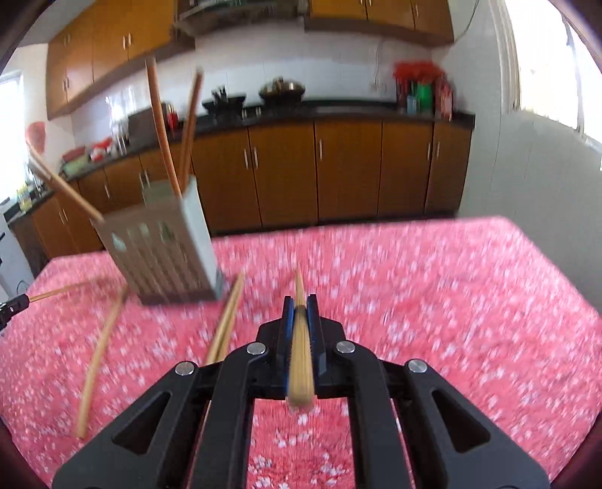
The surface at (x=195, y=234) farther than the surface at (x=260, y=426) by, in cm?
around 8.0 cm
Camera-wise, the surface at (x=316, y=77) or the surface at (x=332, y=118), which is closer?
the surface at (x=332, y=118)
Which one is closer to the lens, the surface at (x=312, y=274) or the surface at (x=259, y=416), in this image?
the surface at (x=259, y=416)
